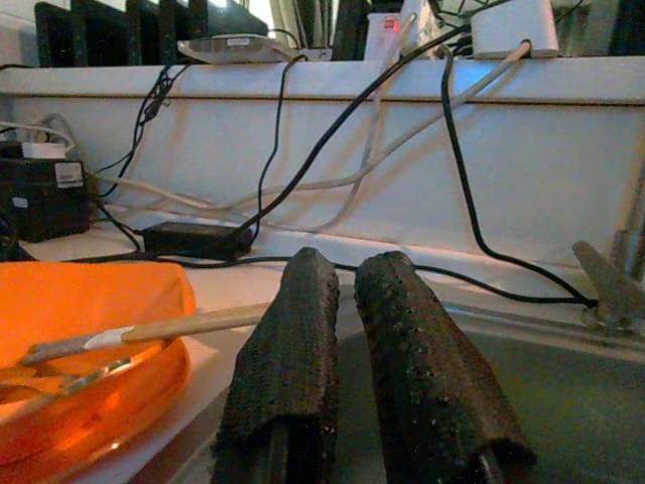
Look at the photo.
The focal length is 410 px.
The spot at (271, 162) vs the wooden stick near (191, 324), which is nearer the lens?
The wooden stick near (191, 324)
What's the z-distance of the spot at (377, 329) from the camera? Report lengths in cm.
Around 7.7 centimeters
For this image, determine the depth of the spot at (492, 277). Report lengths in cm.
Around 42.1 centimeters
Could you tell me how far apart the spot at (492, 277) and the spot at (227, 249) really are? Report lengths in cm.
Around 30.4 centimeters
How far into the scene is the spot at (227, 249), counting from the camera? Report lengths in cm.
Around 49.1 centimeters
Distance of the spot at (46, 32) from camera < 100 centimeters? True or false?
True
